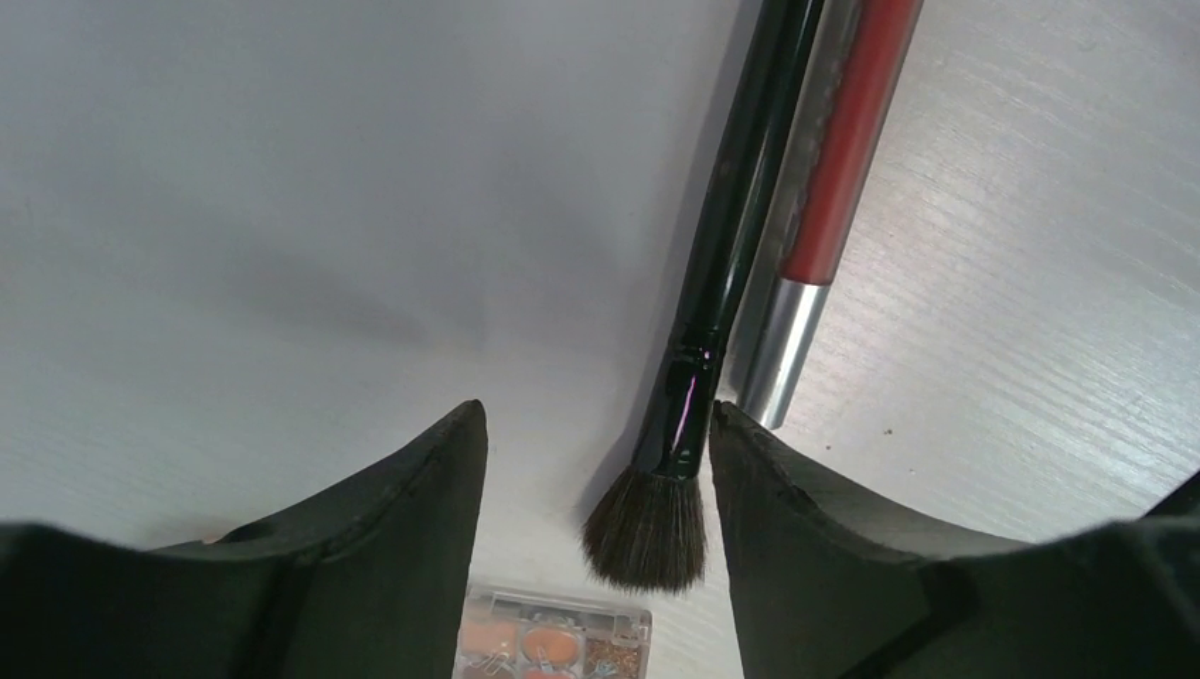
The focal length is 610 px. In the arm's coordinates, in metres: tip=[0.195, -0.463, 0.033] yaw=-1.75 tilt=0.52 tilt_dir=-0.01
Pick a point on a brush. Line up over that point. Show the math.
Brush: at (702, 304)
Going straight down, the gripper lands at: (603, 381)
Gap right in the image ≈ 0.025 m
Gap up in the image ≈ 0.026 m
Image right, in the arm's axes = (cos(yaw), sin(yaw)) = (cos(-1.75), sin(-1.75)) = (-0.178, -0.984)
Image up, in the arm's axes = (-sin(yaw), cos(yaw)) = (0.984, -0.178)
Move = gap right × image right + gap up × image up = 0.025 × (-0.178, -0.984) + 0.026 × (0.984, -0.178) = (0.021, -0.029) m
New position = tip + move = (0.195, -0.463) + (0.021, -0.029) = (0.216, -0.492) m
Length of the move = √(0.021² + (-0.029)²) = 0.036 m
Already lined up (within 0.02 m)? 0.036 ≥ 0.02, so no
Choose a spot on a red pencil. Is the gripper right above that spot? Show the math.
Red pencil: at (849, 142)
Going straight down, the gripper lands at: (603, 381)
Gap right in the image ≈ 0.053 m
Gap up in the image ≈ 0.063 m
Image right, in the arm's axes = (cos(yaw), sin(yaw)) = (cos(-1.75), sin(-1.75)) = (-0.178, -0.984)
Image up, in the arm's axes = (-sin(yaw), cos(yaw)) = (0.984, -0.178)
Move = gap right × image right + gap up × image up = 0.053 × (-0.178, -0.984) + 0.063 × (0.984, -0.178) = (0.053, -0.063) m
New position = tip + move = (0.195, -0.463) + (0.053, -0.063) = (0.248, -0.526) m
Length of the move = √(0.053² + (-0.063)²) = 0.082 m
Lined up (within 0.02 m)? 0.082 ≥ 0.02, so no
